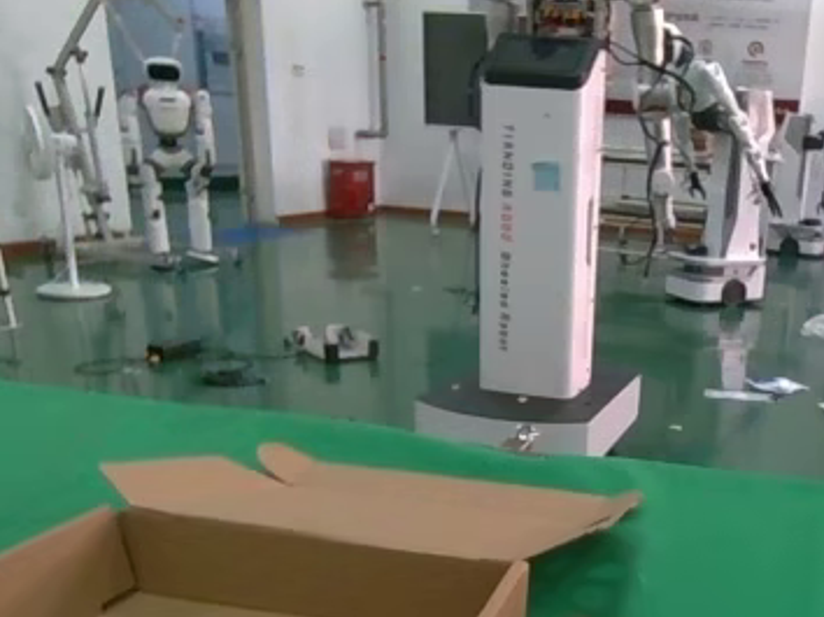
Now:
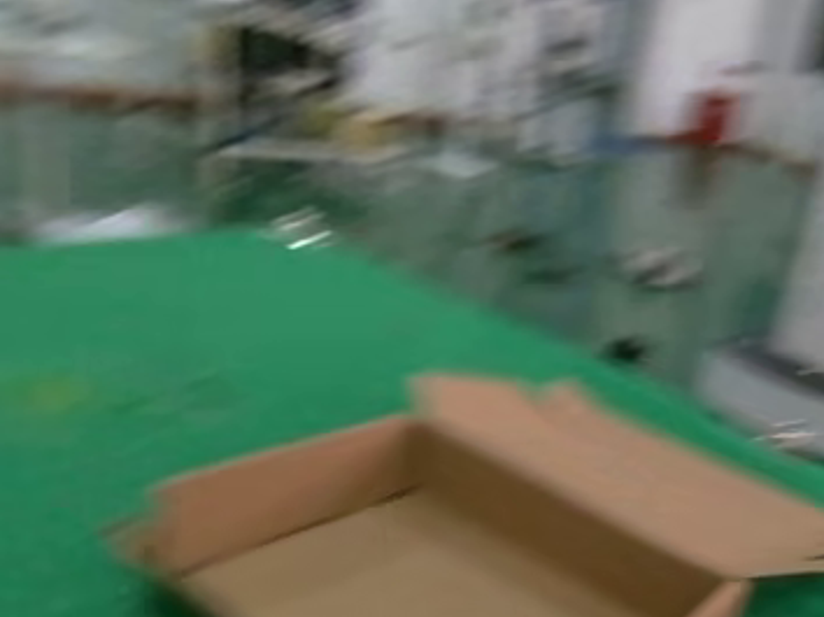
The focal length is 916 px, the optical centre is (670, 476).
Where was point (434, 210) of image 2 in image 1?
[69, 337]
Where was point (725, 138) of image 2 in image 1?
[374, 202]
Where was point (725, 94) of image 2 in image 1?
[359, 160]
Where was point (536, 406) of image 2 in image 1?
[255, 471]
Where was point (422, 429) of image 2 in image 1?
[131, 513]
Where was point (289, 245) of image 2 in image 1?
out of view
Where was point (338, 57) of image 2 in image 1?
out of view
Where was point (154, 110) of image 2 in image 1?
out of view
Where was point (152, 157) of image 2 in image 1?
out of view
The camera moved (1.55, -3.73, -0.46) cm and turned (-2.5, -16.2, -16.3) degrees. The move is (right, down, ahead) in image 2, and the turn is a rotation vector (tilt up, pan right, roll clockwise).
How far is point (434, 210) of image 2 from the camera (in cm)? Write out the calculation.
Match in image 1: (69, 337)
Lens distortion: too large to triangulate
Estimated depth ~ 468.7 cm
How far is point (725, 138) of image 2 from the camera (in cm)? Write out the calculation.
Match in image 1: (374, 202)
Lens distortion: small
Corrected for the turn = (374, 202) rotated by (2.5, 16.2, 16.3) degrees = (728, 134)
Shift in y = 134 - 138 = -4 px, too small to triangulate
Estimated depth ~ 619.0 cm
